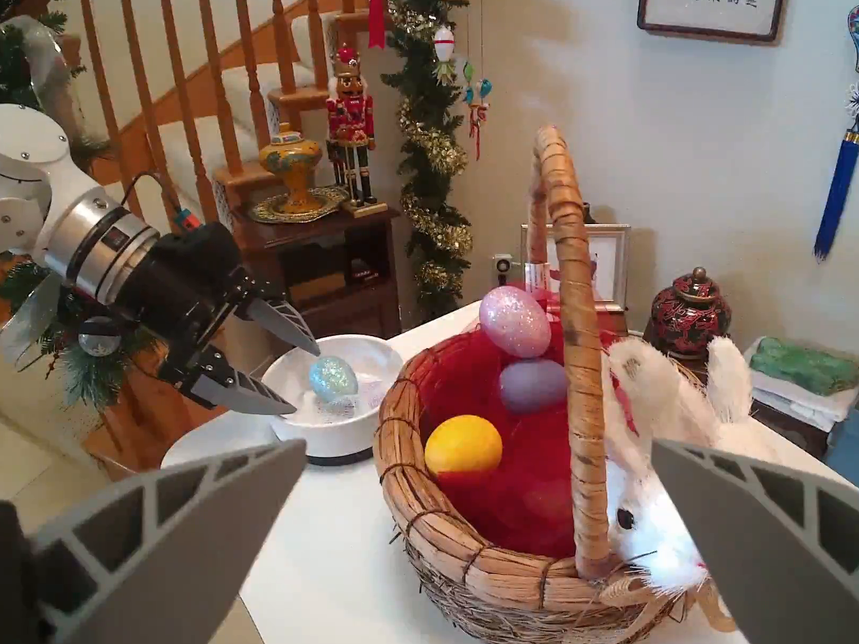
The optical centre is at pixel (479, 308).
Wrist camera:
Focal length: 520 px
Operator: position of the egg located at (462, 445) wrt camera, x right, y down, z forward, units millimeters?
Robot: (-9, 76, 285)
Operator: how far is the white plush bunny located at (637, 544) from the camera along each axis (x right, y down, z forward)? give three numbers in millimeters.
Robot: (65, 97, 204)
